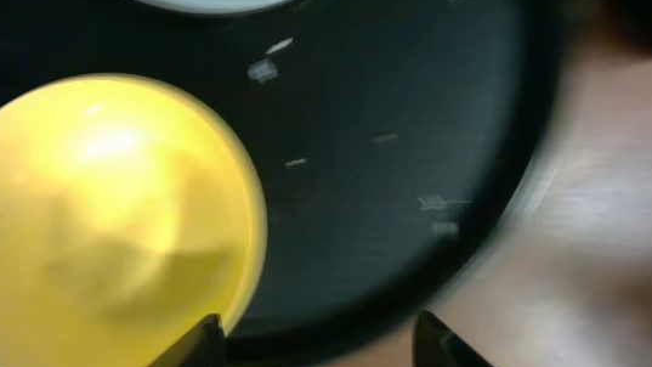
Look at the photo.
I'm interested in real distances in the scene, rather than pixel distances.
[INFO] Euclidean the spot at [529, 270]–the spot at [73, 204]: 23.8 centimetres
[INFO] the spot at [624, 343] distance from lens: 21.7 centimetres
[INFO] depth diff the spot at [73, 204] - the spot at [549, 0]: -3.0 centimetres
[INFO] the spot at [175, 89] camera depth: 20.3 centimetres
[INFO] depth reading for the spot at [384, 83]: 21.4 centimetres
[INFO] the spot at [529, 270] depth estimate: 21.6 centimetres
